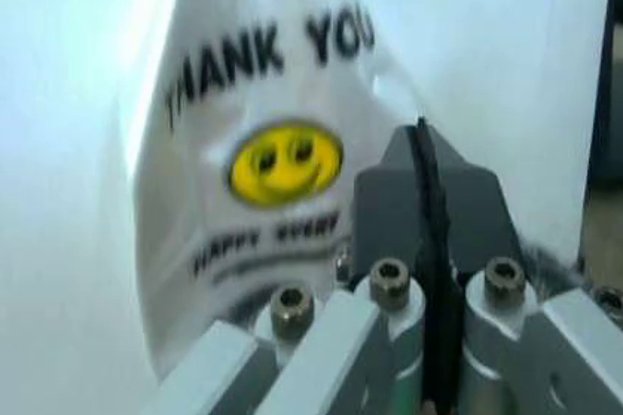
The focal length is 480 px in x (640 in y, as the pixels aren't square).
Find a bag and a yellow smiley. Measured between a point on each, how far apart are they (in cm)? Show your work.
Bag: at (280, 98), depth: about 45.3 cm
Yellow smiley: at (290, 159), depth: about 46.7 cm
Offset across the image: about 4.4 cm
Depth offset = 46.7 - 45.3 = 1.4 cm
Straight-line distance = sqrt(offset across the image^2 + depth offset^2) = sqrt(4.4^2 + 1.4^2) = 4.6 cm
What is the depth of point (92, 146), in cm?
39.6
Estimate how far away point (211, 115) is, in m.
0.435
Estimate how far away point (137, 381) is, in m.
0.474
